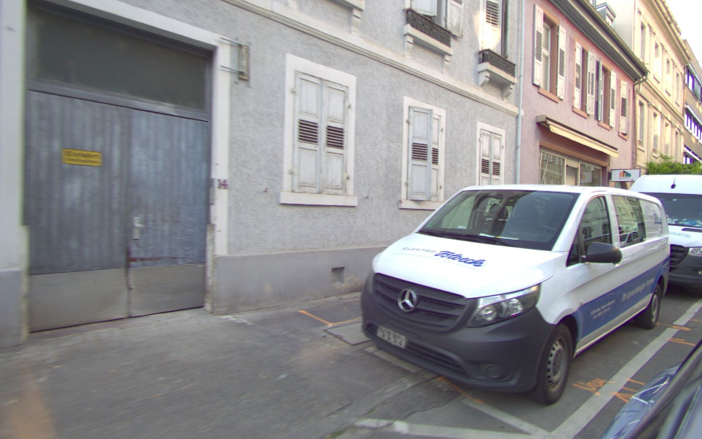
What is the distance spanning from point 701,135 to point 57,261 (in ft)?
136

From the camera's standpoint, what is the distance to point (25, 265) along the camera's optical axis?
3619 millimetres

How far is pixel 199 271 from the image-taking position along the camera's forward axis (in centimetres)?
489

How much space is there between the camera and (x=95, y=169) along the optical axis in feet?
13.4

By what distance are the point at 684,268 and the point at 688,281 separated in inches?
9.7

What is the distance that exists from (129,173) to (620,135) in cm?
1883

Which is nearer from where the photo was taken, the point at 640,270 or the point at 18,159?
the point at 18,159

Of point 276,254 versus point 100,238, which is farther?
point 276,254

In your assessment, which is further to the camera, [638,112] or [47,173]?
[638,112]

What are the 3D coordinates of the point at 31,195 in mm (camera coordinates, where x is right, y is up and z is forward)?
(-3273, 237, 3743)

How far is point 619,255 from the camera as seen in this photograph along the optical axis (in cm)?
338

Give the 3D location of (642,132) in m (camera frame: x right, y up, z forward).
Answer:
(15.18, 4.34, 19.38)

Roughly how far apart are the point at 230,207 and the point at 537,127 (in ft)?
30.8

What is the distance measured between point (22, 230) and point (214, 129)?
227cm

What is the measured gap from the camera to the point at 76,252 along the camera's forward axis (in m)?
4.01

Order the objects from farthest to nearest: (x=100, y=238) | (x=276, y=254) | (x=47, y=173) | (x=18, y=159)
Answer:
(x=276, y=254)
(x=100, y=238)
(x=47, y=173)
(x=18, y=159)

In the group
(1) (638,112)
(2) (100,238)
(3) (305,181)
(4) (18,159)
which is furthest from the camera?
(1) (638,112)

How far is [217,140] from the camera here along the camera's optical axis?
4.81 metres

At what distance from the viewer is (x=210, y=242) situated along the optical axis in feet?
15.9

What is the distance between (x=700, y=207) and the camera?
8.74 meters

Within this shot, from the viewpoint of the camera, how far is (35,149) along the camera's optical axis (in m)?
3.76

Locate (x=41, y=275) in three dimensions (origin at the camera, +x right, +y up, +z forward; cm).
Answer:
(-323, -56, 383)

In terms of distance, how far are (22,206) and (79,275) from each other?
86 centimetres
